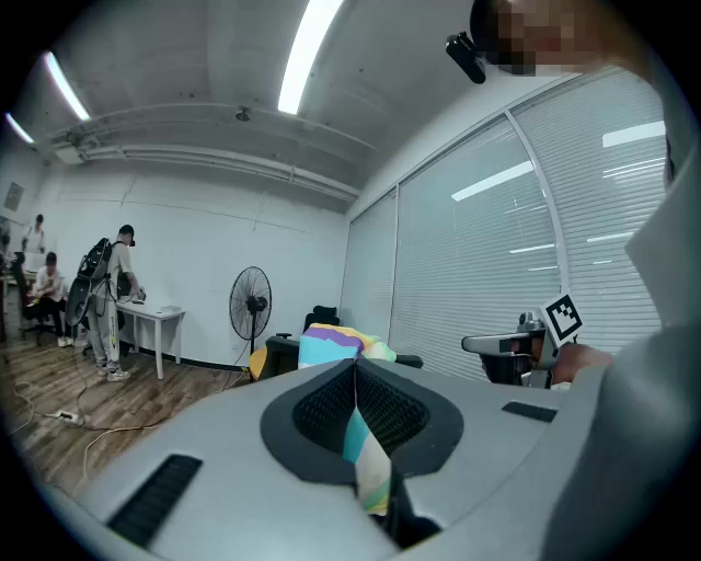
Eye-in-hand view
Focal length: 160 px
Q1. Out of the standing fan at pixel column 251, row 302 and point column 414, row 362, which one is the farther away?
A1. the standing fan at pixel column 251, row 302

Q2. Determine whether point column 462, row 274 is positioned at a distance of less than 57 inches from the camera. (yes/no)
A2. yes

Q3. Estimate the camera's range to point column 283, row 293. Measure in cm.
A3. 220.0 centimetres

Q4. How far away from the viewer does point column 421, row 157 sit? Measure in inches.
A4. 47.1 inches

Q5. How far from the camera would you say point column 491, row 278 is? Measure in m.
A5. 0.676 metres

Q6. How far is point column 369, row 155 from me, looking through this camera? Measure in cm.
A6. 219.1 centimetres

